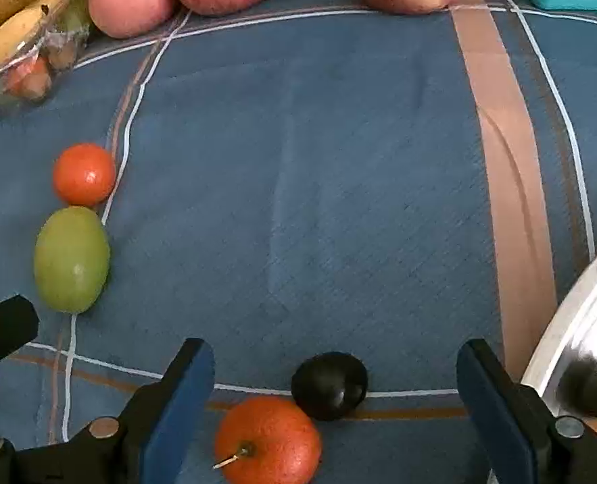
1. How far is the small dark plum at pixel (328,386) from me, looking through this camera? Answer in cm. Tell me briefly.
Roughly 13.1 cm.
2. Is the blue plaid tablecloth at pixel (334,192) in excess of 36 cm from the lens?
nope
3. Is the spot at pixel (502,154) set back farther from the camera than the stemmed orange tangerine at pixel (268,447)?
yep
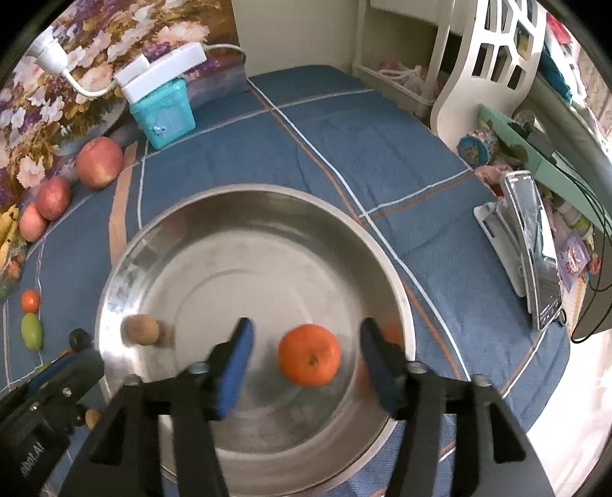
4. How far is the orange at pixel (309,354) from me, looking through this camera? Answer in cm. Tell me briefly.
Roughly 12.7 cm.
5. Is the steel bowl at pixel (245,198) in excess of 10 cm from the lens?
yep
6. Is the spot at pixel (446,344) set back farther from the camera than the spot at pixel (458,265)?
nope
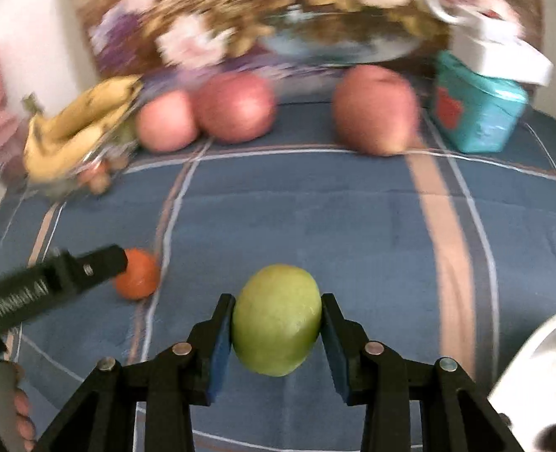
7. How far is the green fruit at pixel (277,320) from me, looking through this camera? Answer in cm. Tell me briefly.
Roughly 9.4 cm.
8. Is the spot at pixel (117,223) in excess of 32 cm from the lens?
nope
9. Is the orange fruit at pixel (138,274) set back farther from the camera than the spot at pixel (306,130)?
nope
